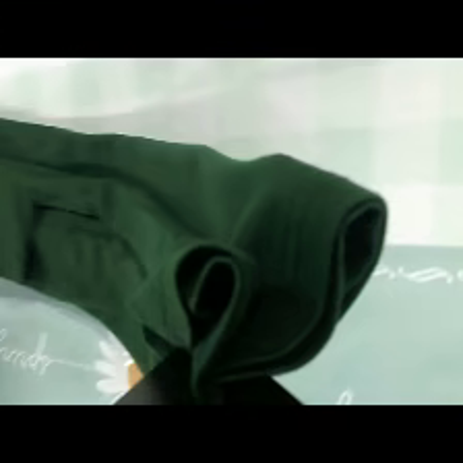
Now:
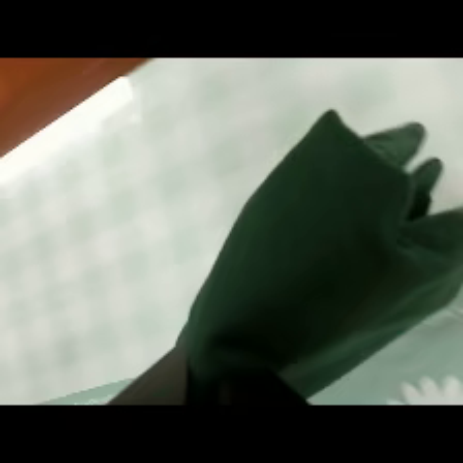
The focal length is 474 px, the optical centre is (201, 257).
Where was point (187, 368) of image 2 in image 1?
on the gripper
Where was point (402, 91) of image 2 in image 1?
out of view
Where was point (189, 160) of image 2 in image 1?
out of view
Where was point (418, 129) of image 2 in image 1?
out of view
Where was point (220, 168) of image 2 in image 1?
out of view
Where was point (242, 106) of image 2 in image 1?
out of view
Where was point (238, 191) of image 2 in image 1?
out of view
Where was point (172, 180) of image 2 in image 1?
out of view
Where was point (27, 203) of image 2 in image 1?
out of view
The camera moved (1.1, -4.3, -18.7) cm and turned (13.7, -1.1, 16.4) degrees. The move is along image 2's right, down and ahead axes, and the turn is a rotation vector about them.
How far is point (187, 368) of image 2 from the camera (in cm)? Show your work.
Match in image 1: it moves with the camera, so can't triangulate
Depth ≈ 16.0 cm
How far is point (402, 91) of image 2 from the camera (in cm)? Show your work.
Match in image 1: out of view, so can't triangulate
Depth ≈ 45.7 cm
